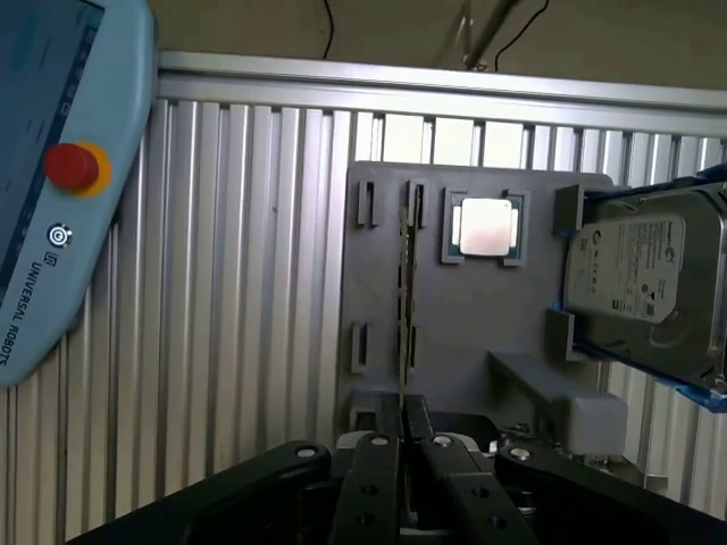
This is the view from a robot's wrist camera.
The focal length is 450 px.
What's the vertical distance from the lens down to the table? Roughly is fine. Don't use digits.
Thirty-five centimetres.
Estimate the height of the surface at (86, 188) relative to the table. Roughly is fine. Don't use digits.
Four centimetres.
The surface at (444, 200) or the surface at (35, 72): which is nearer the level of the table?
The surface at (444, 200).
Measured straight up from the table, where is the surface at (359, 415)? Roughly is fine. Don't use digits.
Four centimetres.
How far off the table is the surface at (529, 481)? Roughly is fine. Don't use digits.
Twenty-six centimetres.
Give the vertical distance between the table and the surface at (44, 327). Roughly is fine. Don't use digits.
Four centimetres.
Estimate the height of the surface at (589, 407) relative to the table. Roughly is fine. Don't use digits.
Fourteen centimetres.
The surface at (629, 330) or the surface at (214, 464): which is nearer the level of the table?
The surface at (214, 464).
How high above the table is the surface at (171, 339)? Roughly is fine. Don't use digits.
Zero centimetres.
